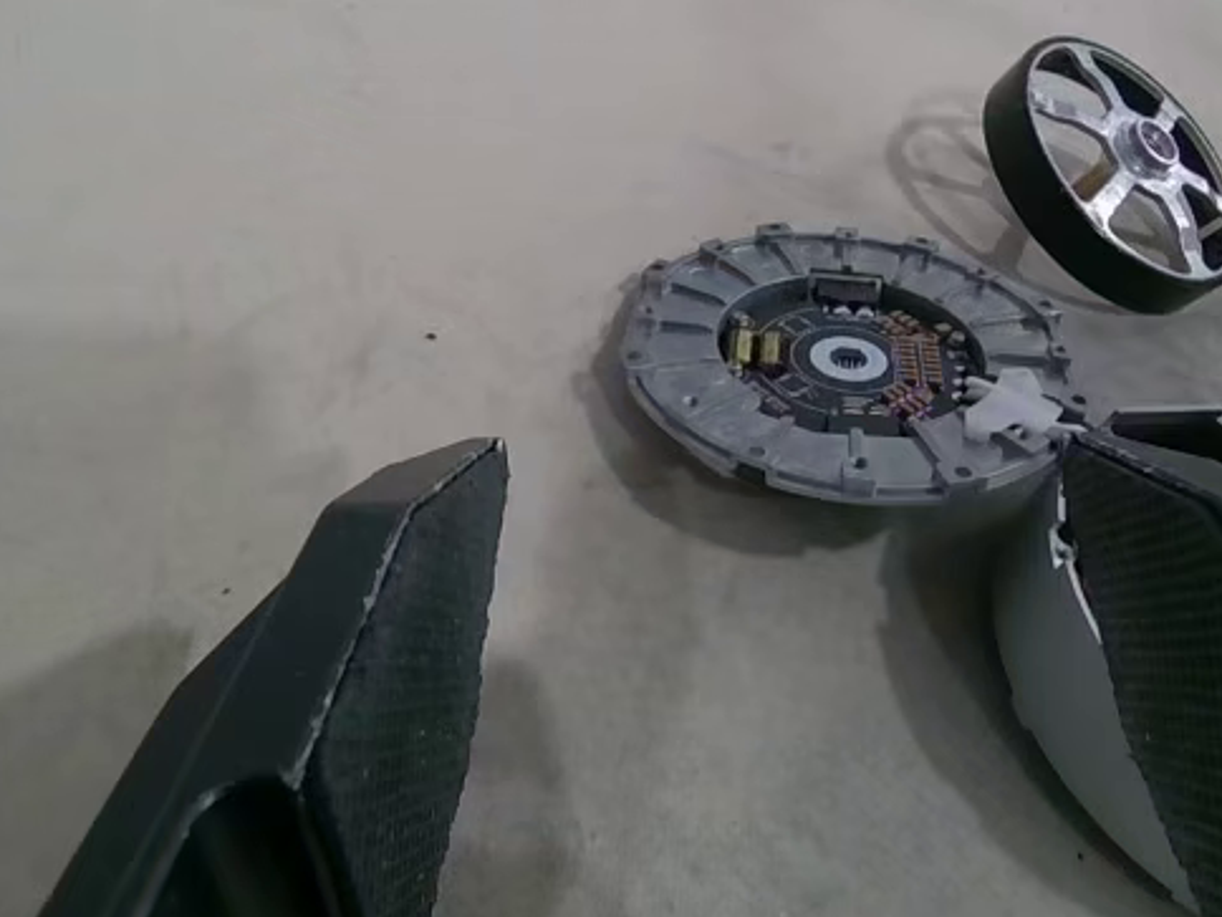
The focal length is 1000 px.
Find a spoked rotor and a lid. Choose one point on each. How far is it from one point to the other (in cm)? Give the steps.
Spoked rotor: pixel (1117, 178), depth ≈ 26.7 cm
Lid: pixel (849, 359), depth ≈ 20.3 cm
Offset in the image plane ≈ 9.7 cm
Depth offset = 26.7 - 20.3 = 6.4 cm
Distance = sqrt(offset in the image plane^2 + depth offset^2) = sqrt(9.7^2 + 6.4^2) = 11.6 cm
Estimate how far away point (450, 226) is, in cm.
21.3
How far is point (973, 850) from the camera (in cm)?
14.8
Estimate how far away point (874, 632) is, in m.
0.17
